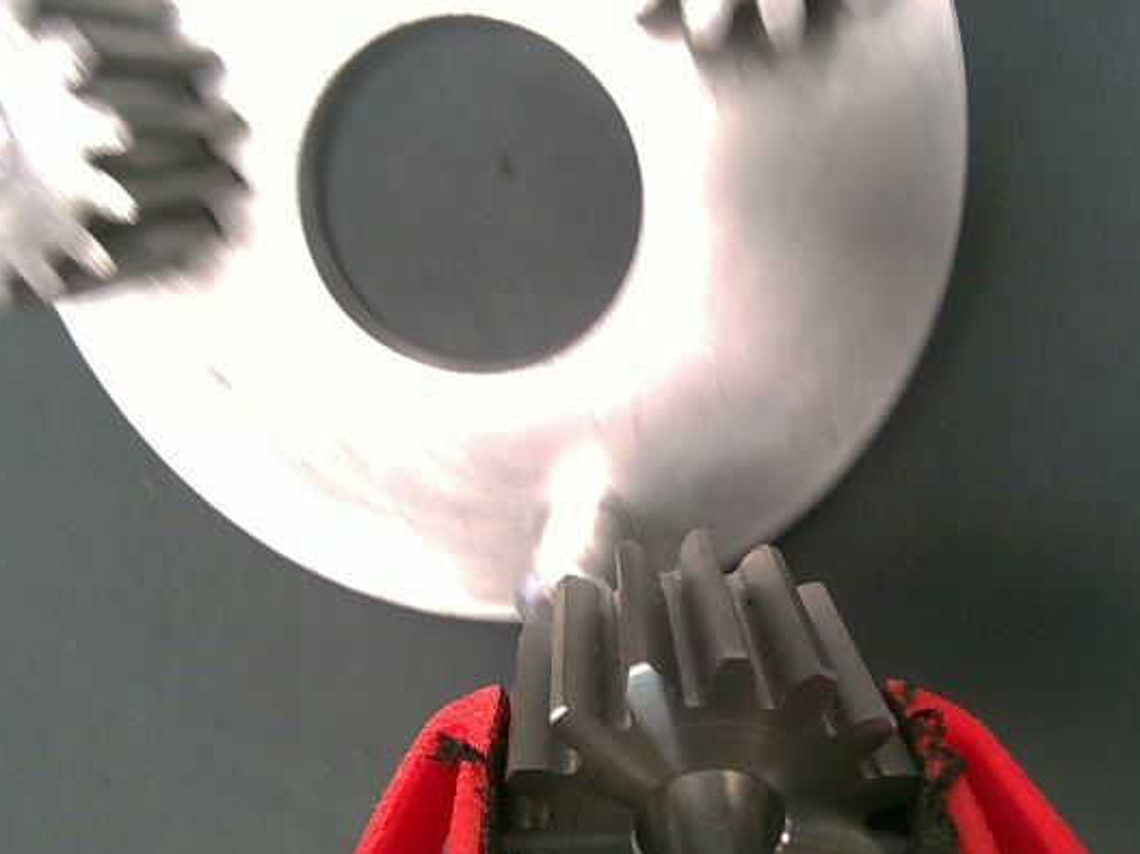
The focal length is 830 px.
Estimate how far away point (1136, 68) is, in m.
0.118
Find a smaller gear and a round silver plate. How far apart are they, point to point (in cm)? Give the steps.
Smaller gear: pixel (710, 759), depth ≈ 8.0 cm
Round silver plate: pixel (758, 340), depth ≈ 13.1 cm
Offset in the image plane ≈ 5.1 cm
Depth offset = 13.1 − 8.0 = 5.1 cm
Straight-line distance = √(offset in the image plane² + depth offset²) = √(5.1² + 5.1²) = 7.2 cm
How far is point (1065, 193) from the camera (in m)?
0.125
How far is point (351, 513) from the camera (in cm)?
14.7
